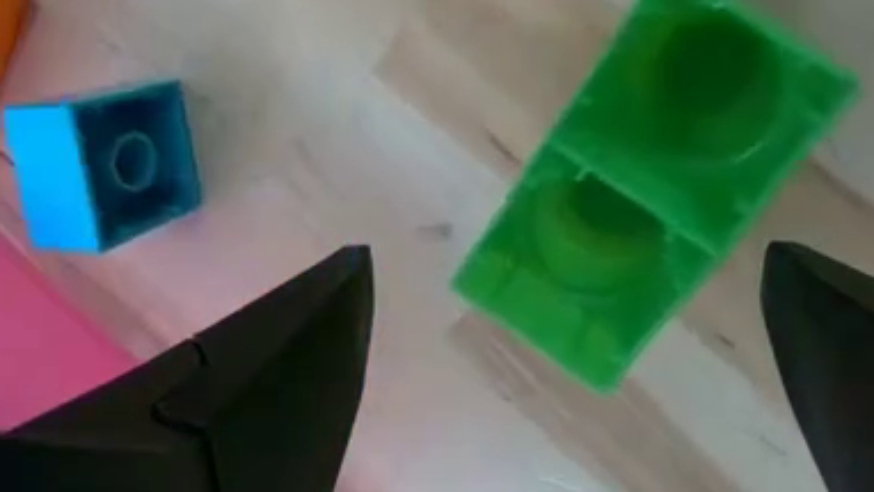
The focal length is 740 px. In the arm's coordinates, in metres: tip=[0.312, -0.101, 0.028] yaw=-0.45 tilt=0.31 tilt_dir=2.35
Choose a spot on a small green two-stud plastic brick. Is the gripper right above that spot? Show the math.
Small green two-stud plastic brick: pixel (655, 172)
Going straight down, the gripper lands at: (587, 246)
Error right in the image ≈ 0.010 m
Error up in the image ≈ 0.014 m
Image right, in the arm's axes = (cos(yaw), sin(yaw)) = (cos(-0.45), sin(-0.45)) = (0.900, -0.435)
Image up, in the arm's axes = (-sin(yaw), cos(yaw)) = (0.435, 0.900)
Move = error right * image right + error up * image up = 0.010 * (0.900, -0.435) + 0.014 * (0.435, 0.900) = (0.015, 0.008) m
Target = tip + move = (0.312, -0.101) + (0.015, 0.008) = (0.327, -0.093) m
Length of the move = sqrt(0.015^2 + 0.008^2) = 0.017 m
Lined up (within 0.02 m)? 0.017 < 0.02, so yes
